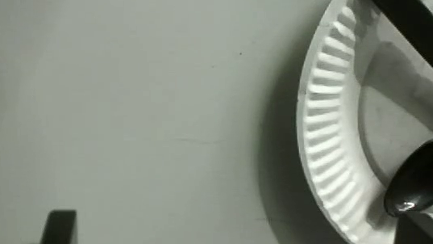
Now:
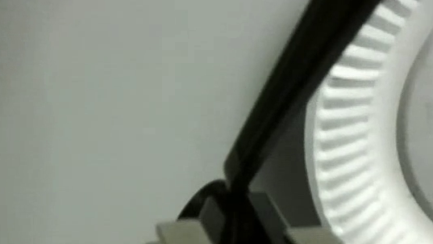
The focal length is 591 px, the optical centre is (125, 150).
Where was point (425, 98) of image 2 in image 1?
[373, 104]
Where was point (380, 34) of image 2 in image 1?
[335, 61]
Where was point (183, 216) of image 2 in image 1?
on the gripper
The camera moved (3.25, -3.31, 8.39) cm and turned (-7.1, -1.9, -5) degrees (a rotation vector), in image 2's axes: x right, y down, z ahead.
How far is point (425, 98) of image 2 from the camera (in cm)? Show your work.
In image 1: (373, 104)
Lens distortion: small
Without the rotation = (373, 104) rotated by (7.1, 1.9, 5) degrees = (407, 52)
Disparity in y = 52 − 98 = -46 px
Pixels from centre = 52 − 150 = -98 px
Depth = (focal length × move down − pixels from centre × move ahead) / disparity = (591 × (-3.31) − (-98) × 8.39) / (-46) = (-1956.21 − (-822.22)) / (-46) = -1133.99 / (-46) = 24.7 cm
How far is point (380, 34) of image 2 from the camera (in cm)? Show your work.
In image 1: (335, 61)
Lens distortion: small
Without the rotation = (335, 61) rotated by (7.1, 1.9, 5) degrees = (374, 3)
Disparity in y = 3 − 34 = -31 px
Pixels from centre = 3 − 150 = -147 px
Depth = (focal length × move down − pixels from centre × move ahead) / disparity = (591 × (-3.31) − (-147) × 8.39) / (-31) = (-1956.21 − (-1233.33)) / (-31) = -722.88 / (-31) = 23.3 cm
